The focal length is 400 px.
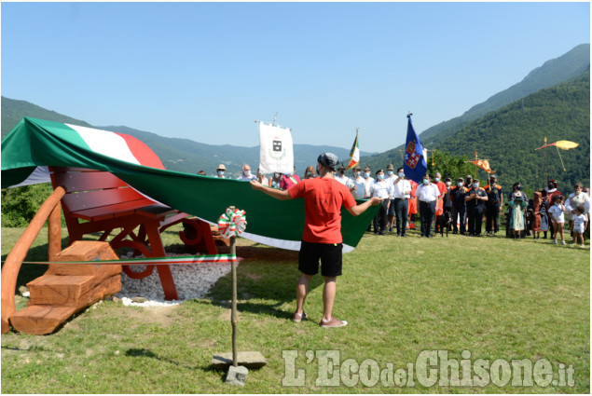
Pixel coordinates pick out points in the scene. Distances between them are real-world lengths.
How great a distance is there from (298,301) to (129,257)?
14.1ft

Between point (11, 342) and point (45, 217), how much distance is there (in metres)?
1.45

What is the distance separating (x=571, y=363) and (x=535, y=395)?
0.79 metres

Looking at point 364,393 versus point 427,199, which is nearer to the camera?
point 364,393

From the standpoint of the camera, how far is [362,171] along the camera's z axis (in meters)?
12.2

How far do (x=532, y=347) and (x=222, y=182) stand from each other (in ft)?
12.6

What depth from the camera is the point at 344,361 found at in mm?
3566

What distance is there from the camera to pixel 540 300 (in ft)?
17.6

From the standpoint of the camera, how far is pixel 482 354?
147 inches

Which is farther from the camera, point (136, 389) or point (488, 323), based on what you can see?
point (488, 323)

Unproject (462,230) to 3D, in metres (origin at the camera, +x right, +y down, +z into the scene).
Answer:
(4.83, 0.95, 11.55)

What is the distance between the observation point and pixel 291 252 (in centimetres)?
811

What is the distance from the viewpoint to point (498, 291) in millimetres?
5730

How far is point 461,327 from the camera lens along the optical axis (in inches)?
173

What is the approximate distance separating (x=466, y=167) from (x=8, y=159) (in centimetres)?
5485

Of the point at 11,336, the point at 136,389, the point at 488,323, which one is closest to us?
the point at 136,389

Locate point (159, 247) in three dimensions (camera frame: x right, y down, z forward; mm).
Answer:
(-1839, 668, 5391)

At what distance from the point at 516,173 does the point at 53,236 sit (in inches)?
3119

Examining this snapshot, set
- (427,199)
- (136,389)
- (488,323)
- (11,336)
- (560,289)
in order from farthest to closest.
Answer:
(427,199) → (560,289) → (488,323) → (11,336) → (136,389)

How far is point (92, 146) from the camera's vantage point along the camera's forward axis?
17.2ft

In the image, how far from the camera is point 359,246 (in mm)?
8797

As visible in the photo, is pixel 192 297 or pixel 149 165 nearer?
pixel 192 297

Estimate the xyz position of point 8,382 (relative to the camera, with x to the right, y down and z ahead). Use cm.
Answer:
(-220, 142, 306)
